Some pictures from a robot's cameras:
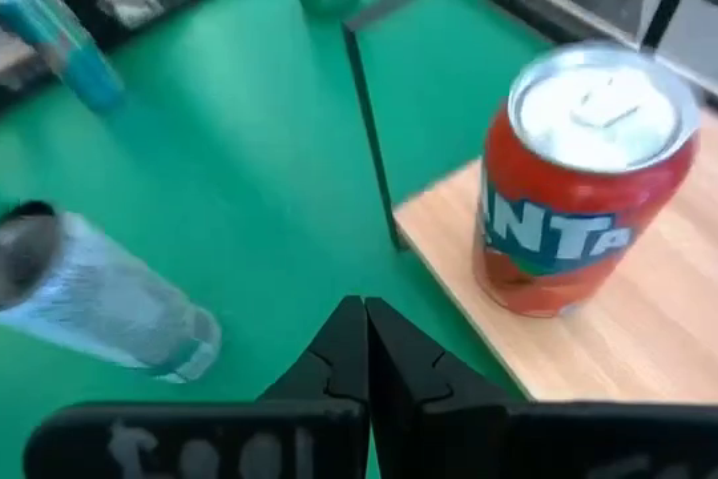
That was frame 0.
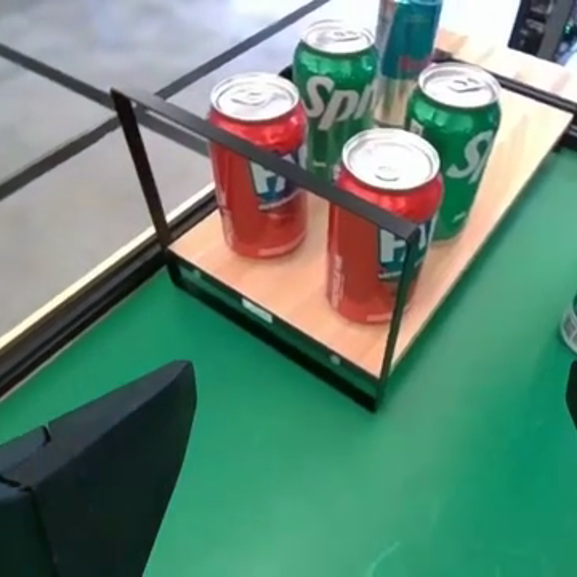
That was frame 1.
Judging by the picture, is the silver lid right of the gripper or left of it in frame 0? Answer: Right.
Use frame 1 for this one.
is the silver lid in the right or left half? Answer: Right.
